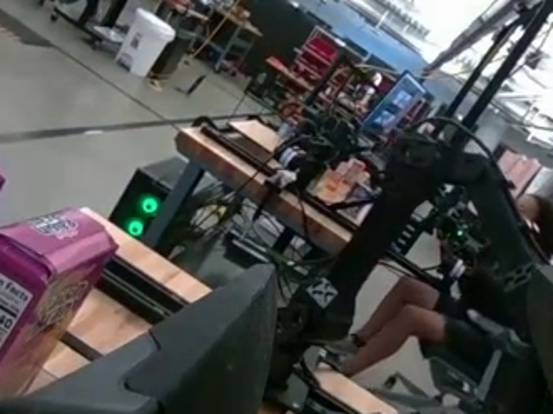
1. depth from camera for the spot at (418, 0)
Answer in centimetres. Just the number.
496.3
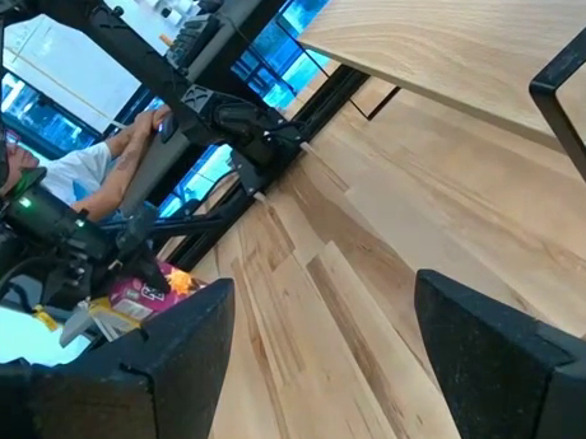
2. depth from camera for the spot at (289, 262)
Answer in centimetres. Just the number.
51.4
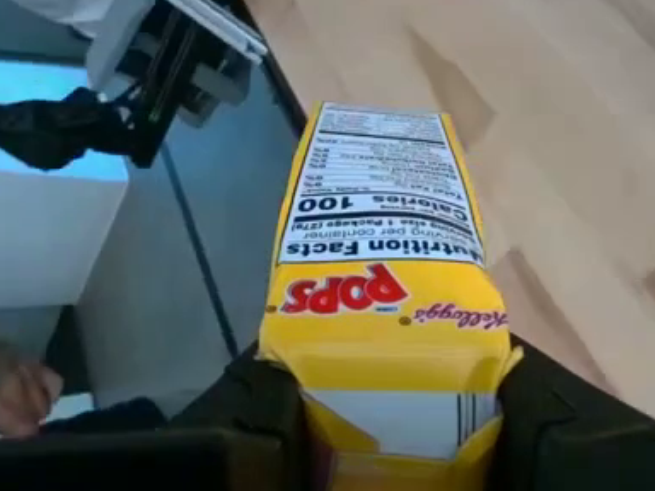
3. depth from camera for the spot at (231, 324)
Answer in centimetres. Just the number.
219.8
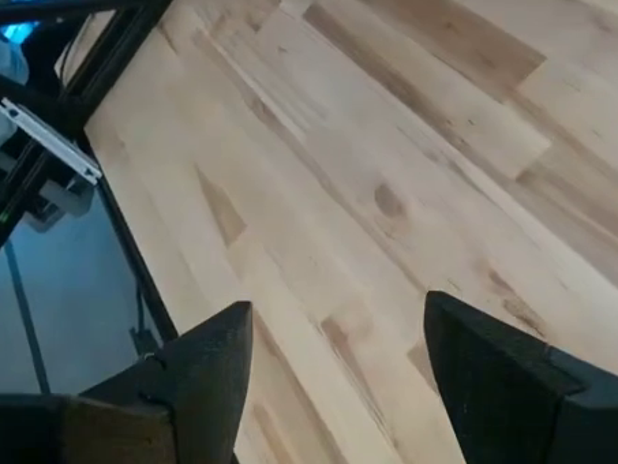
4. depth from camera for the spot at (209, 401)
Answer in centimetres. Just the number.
7.2
